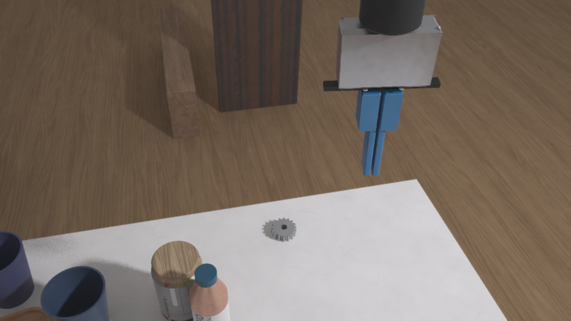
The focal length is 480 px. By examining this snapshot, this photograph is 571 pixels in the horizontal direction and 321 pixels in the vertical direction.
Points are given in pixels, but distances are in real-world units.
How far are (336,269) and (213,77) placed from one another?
2.008 meters

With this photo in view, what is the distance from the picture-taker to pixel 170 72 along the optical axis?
221.6 cm

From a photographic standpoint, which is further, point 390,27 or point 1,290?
point 1,290

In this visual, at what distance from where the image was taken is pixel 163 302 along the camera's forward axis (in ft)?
2.388

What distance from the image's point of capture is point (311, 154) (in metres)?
2.211

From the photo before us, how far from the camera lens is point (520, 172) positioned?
85.11 inches

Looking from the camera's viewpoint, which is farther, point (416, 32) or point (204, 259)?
point (204, 259)

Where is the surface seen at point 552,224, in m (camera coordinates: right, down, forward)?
(1.075, 0.258, 1.931)

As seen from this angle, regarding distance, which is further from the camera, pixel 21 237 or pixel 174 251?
pixel 21 237

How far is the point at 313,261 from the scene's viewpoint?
862mm

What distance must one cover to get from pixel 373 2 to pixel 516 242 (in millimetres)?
1747

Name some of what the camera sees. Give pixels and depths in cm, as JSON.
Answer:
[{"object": "cup", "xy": [76, 295], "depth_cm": 75.6}, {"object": "gear", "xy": [283, 229], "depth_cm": 89.5}, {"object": "jar", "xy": [175, 278], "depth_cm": 68.3}, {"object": "bottle", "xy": [209, 295], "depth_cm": 64.9}]

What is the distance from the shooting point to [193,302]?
0.660 meters

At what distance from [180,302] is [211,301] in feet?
0.286

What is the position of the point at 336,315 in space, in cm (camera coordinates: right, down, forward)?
(8.4, 25.3, 78.3)

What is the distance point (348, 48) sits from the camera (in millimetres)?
414

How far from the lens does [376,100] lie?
45.5cm

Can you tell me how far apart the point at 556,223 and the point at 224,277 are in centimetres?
163.1
